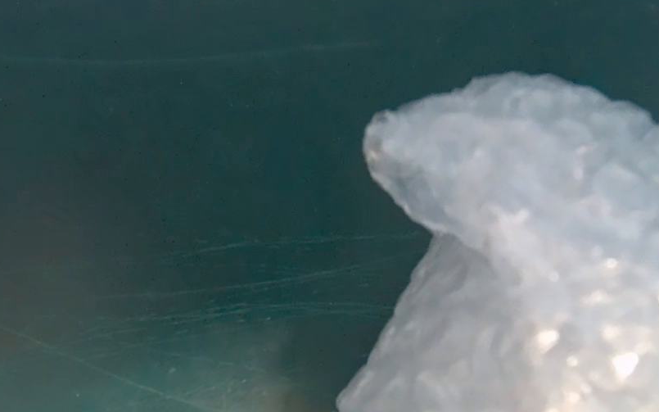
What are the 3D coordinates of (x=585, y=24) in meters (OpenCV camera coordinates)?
(0.062, -0.041, 0.126)

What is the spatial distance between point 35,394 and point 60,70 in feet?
0.24

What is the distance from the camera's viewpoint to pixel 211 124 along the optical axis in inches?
5.21

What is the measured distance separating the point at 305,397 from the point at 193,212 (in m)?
0.05

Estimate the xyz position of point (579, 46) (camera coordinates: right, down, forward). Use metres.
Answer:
(0.061, -0.036, 0.127)

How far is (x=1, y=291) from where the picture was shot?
0.454ft

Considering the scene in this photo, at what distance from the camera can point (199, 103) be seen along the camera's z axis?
132mm

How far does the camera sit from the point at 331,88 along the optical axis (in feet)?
0.43

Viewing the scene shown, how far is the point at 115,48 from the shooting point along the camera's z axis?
0.13 m

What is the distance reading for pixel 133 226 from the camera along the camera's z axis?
13.6 centimetres

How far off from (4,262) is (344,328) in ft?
0.26

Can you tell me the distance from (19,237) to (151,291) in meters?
0.03

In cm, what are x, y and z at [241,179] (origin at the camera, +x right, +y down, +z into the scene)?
(-2.0, -0.5, 13.4)

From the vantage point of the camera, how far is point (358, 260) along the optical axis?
0.14 metres

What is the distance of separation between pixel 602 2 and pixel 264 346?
11.4cm

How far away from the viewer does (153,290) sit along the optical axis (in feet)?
0.45

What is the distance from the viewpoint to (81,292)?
0.453ft

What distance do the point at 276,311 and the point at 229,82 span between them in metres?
0.05
